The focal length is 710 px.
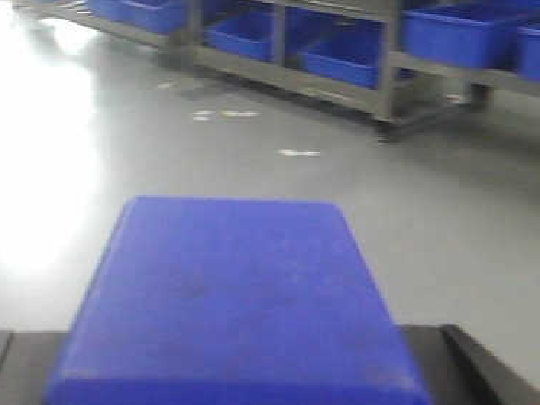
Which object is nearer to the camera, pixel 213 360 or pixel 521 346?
pixel 213 360

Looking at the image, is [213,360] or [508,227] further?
[508,227]

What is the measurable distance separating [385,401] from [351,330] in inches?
0.50

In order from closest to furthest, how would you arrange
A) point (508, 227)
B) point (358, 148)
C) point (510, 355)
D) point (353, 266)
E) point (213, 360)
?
1. point (213, 360)
2. point (353, 266)
3. point (510, 355)
4. point (508, 227)
5. point (358, 148)

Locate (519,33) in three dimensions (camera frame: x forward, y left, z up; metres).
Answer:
(2.228, -0.754, 0.515)

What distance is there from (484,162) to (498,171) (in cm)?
7.4

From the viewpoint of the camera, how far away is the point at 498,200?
237.1 cm

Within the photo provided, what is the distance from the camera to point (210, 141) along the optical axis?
281.0 centimetres

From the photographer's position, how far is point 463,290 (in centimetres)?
193.3

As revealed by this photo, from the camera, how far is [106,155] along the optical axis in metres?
2.705

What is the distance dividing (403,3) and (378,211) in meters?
0.773

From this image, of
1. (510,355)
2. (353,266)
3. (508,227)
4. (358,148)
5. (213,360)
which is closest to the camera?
(213,360)

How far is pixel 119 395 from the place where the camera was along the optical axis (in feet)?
0.252

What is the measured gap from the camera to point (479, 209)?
2326 mm

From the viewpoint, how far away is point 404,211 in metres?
2.303

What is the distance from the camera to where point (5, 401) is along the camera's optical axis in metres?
0.093

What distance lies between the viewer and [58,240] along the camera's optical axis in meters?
2.179

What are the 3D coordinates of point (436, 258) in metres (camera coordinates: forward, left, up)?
(2.070, -0.469, -0.157)

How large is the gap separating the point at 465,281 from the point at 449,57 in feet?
2.749

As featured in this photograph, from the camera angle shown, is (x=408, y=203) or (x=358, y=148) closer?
(x=408, y=203)

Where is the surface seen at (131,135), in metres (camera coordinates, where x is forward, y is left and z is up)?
(2.870, 0.564, 0.273)

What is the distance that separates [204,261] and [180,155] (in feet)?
8.613
